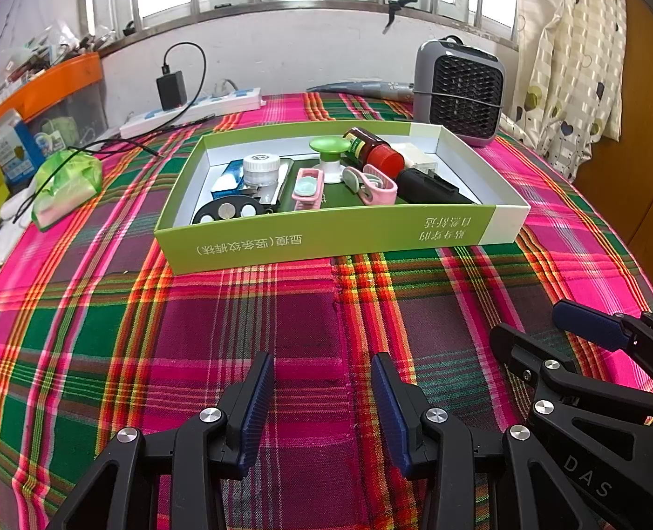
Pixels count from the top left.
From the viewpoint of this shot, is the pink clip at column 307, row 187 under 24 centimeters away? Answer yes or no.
Yes.
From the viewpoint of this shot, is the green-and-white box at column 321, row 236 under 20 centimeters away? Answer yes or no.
Yes.
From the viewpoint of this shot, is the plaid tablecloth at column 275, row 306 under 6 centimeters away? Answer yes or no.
No.
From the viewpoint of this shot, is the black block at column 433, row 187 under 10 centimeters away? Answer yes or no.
No.
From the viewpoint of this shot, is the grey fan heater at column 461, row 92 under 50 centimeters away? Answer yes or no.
Yes.
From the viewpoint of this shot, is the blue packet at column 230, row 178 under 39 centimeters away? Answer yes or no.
Yes.
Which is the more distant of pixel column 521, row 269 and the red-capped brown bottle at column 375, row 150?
red-capped brown bottle at column 375, row 150
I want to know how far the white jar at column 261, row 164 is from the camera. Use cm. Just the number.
18.6
